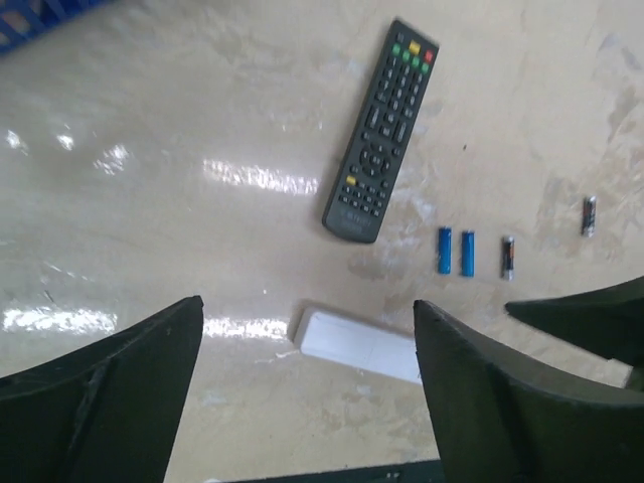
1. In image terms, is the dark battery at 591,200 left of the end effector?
no
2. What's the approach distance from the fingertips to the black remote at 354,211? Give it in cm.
14.1 cm
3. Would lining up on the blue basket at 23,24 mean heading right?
no
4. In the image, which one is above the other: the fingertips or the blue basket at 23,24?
the blue basket at 23,24
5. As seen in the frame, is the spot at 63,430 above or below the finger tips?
below
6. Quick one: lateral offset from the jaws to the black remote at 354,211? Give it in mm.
right by 29 mm
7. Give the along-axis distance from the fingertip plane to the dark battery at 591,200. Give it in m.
0.235 m
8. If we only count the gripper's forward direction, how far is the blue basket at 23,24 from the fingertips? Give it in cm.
16.1 cm
